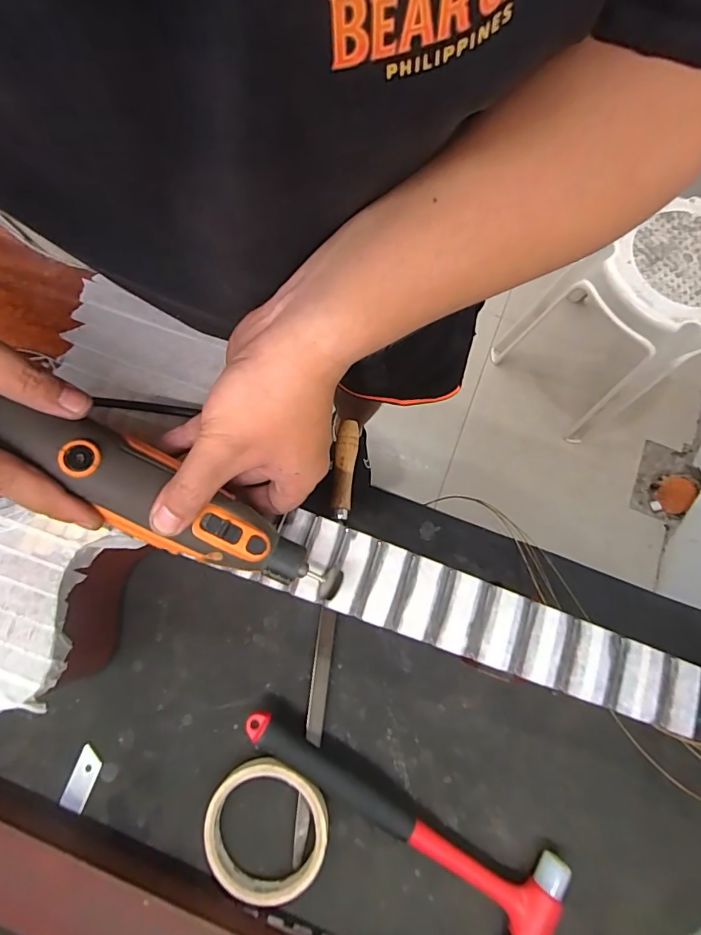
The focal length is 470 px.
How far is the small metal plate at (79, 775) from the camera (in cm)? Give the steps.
Edge pixels: (94, 750), (67, 810)
Actual span ≈ 5.1 cm
Apparent span = √((94 - 67)² + (810 - 750)²) = 66 px
Depth = focal length · actual span / apparent span = 470 · 5.1 / 66 = 36.3 cm
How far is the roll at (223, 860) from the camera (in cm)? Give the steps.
Edge pixels: (265, 757), (265, 908)
Actual span ≈ 11.2 cm
Apparent span = 908 - 757 = 151 px
Depth = focal length · actual span / apparent span = 470 · 11.2 / 151 = 34.9 cm
